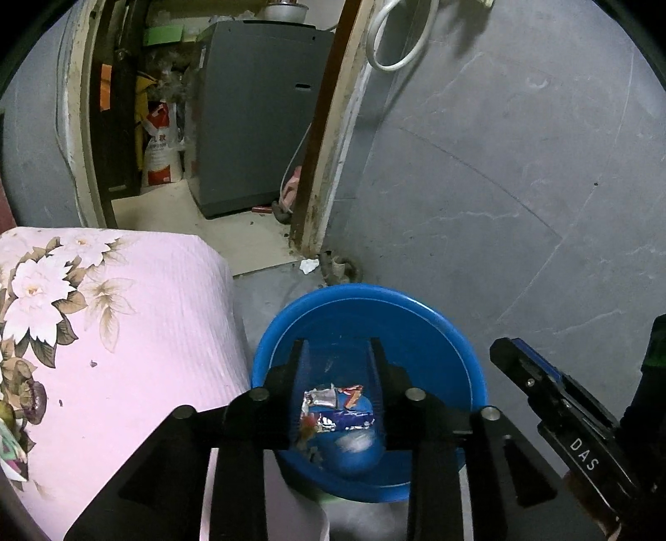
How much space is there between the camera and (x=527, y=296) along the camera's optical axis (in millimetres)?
446

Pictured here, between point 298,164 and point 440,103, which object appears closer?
point 440,103

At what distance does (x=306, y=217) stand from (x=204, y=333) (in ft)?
2.501

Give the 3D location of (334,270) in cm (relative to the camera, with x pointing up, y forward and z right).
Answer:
(3.6, 93.5, -0.1)

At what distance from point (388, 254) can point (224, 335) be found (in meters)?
0.675

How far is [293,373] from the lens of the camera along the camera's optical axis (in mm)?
94

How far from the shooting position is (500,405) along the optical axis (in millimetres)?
529

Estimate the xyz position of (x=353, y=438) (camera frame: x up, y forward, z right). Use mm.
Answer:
(-305, 427, 38)

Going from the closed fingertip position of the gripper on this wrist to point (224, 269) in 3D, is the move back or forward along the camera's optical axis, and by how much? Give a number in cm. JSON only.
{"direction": "forward", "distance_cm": 15.0}

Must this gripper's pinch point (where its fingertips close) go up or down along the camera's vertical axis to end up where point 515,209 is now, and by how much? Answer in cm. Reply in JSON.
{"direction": "up", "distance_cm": 18.5}

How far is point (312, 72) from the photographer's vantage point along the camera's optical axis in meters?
0.773

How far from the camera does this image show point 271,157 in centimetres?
97.6

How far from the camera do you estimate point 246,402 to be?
0.075 metres

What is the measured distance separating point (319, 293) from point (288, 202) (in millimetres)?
863

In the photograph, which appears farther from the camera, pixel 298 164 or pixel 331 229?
pixel 298 164

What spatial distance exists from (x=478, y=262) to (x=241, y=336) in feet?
1.771

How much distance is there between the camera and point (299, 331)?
1.052ft

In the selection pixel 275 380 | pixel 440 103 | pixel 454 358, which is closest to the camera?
pixel 275 380

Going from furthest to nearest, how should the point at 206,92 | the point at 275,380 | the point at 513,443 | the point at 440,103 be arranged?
1. the point at 206,92
2. the point at 440,103
3. the point at 275,380
4. the point at 513,443

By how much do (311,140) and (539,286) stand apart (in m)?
0.767

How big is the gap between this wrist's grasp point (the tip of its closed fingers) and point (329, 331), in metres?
0.249

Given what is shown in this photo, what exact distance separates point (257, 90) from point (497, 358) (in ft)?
3.396

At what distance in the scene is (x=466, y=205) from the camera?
533 millimetres

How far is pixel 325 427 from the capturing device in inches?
16.84

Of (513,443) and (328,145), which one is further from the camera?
(328,145)

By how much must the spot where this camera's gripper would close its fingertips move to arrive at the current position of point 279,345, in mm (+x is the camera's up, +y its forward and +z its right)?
(-38, 144, -61)

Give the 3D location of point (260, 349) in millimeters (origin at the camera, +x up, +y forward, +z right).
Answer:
(-71, 250, -76)
